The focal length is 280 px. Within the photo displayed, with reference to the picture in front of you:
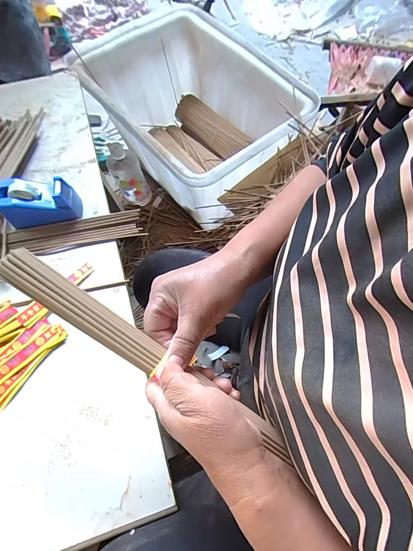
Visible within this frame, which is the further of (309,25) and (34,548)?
(309,25)

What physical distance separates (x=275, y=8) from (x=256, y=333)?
5.567ft

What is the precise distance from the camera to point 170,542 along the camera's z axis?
0.261 meters

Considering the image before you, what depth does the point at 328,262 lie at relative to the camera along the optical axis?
0.631 feet

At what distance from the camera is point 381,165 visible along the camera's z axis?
18.6 centimetres

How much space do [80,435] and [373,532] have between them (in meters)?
0.328

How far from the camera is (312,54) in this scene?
52.91 inches

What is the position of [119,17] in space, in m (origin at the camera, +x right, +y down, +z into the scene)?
(-0.381, -1.153, 1.545)

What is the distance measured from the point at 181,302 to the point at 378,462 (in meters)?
0.174

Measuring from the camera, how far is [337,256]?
187 millimetres

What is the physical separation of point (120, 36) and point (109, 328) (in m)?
0.980

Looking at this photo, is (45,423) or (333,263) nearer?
(333,263)

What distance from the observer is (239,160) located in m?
0.672

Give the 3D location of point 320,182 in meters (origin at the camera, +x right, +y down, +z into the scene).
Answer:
(0.125, -0.097, 0.312)

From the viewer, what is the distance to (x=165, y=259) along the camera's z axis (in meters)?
0.509

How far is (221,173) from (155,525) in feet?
2.081

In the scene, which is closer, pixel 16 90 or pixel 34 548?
pixel 34 548

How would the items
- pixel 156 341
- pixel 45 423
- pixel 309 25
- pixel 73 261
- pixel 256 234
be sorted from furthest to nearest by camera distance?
pixel 309 25 > pixel 73 261 > pixel 45 423 > pixel 256 234 > pixel 156 341

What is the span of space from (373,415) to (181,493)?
0.950 feet

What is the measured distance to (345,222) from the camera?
0.602 ft

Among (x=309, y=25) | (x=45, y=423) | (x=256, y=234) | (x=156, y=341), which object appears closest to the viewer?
(x=156, y=341)

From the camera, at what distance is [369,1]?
1.521 meters

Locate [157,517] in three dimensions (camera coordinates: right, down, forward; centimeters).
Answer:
(-5.7, 27.7, 28.9)
